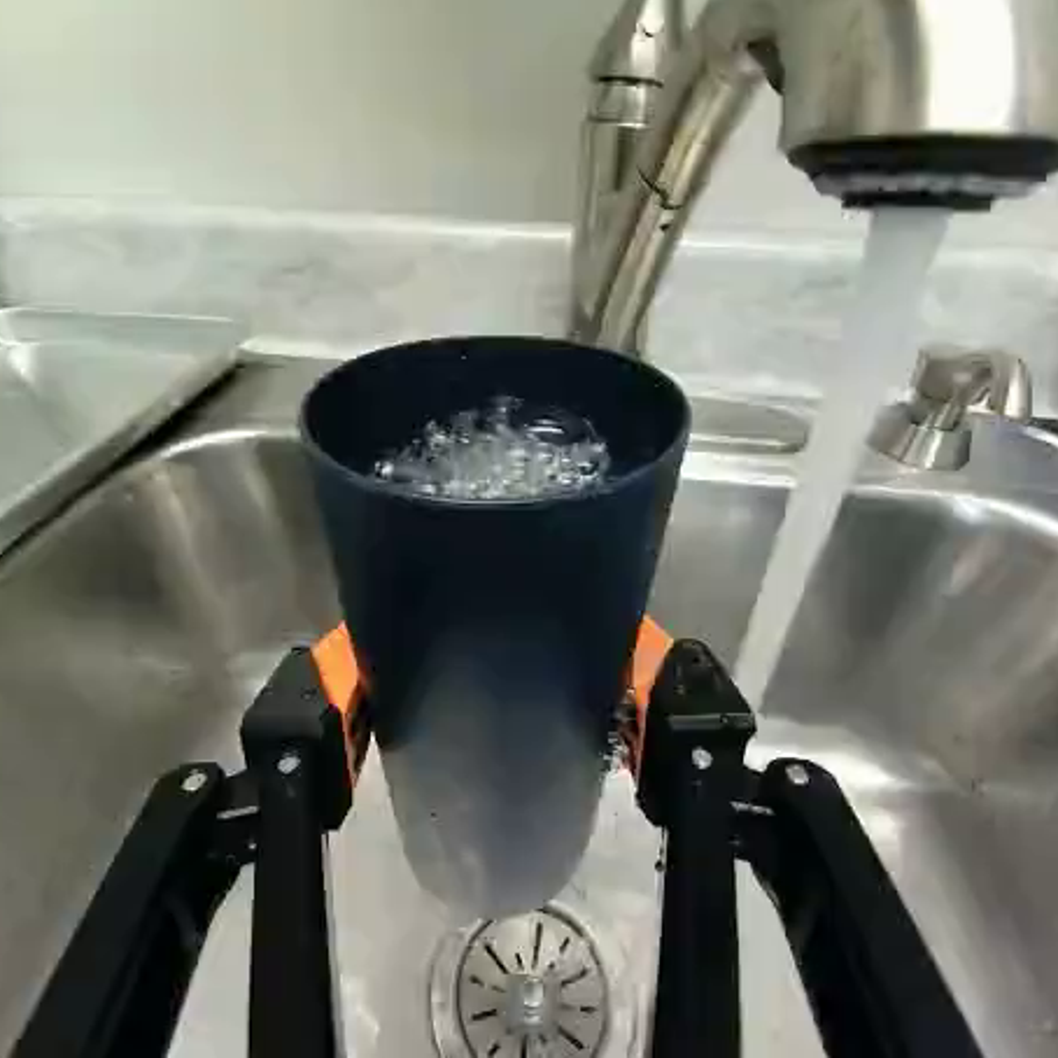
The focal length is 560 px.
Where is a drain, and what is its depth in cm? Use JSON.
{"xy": [527, 991], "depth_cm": 28.8}
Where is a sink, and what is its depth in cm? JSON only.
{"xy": [1026, 709], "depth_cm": 28.8}
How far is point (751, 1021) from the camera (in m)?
0.273
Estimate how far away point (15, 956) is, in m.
0.242
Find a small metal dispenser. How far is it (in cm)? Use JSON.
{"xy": [935, 404], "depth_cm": 31.0}
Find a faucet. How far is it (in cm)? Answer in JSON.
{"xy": [935, 43], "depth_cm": 8.6}
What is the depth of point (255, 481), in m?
0.362
